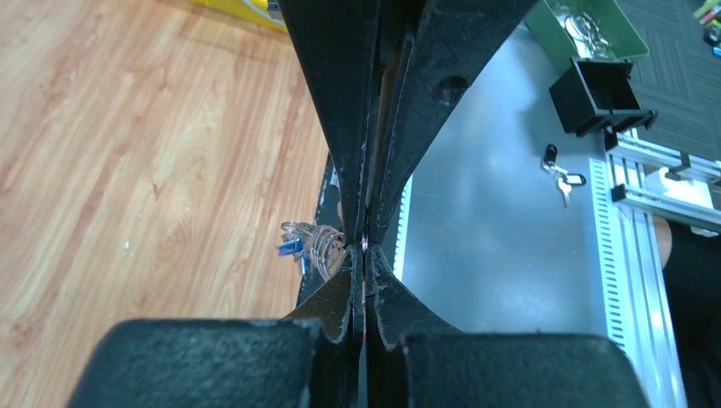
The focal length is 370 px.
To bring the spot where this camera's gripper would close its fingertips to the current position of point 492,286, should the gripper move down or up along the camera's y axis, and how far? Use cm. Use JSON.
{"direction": "down", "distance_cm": 9.8}

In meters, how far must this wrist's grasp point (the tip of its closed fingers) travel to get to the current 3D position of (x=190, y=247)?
0.372

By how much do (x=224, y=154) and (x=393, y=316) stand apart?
48.0 centimetres

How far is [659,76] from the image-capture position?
225.5 centimetres

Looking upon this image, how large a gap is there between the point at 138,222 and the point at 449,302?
0.414 m

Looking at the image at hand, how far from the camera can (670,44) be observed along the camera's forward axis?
2.423 meters

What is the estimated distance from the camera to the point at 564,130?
2.241ft

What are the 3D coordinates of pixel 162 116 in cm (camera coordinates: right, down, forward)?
(-28.1, -12.6, 50.1)

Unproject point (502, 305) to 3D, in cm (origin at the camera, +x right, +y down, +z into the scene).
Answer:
(19.4, 14.1, 52.6)

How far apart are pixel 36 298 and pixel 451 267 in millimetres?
496

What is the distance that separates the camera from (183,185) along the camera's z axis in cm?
47.5

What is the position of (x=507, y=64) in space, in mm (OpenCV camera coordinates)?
(272, -279, 711)

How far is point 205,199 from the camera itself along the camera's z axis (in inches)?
18.75

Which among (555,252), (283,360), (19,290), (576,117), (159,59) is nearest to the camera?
(283,360)

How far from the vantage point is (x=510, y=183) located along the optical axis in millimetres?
609

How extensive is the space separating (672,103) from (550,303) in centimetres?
239.0

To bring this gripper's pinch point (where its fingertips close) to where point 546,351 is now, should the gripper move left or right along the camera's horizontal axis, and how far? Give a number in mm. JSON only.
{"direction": "right", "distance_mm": 17}

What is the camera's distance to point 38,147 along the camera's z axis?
44.7 cm

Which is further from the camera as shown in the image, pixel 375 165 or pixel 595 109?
pixel 595 109

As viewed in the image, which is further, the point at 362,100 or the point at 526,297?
the point at 526,297

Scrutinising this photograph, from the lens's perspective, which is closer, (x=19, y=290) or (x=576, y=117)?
(x=19, y=290)

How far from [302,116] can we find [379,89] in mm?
483

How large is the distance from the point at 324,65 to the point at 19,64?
61.2 cm

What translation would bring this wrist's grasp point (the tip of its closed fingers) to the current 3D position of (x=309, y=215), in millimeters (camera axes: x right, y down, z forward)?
(-78, -6, 354)

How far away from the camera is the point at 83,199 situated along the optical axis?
0.439m

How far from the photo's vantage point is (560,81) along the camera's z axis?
0.675m

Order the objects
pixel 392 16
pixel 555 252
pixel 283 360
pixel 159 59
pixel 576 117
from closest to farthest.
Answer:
pixel 283 360 < pixel 392 16 < pixel 159 59 < pixel 555 252 < pixel 576 117
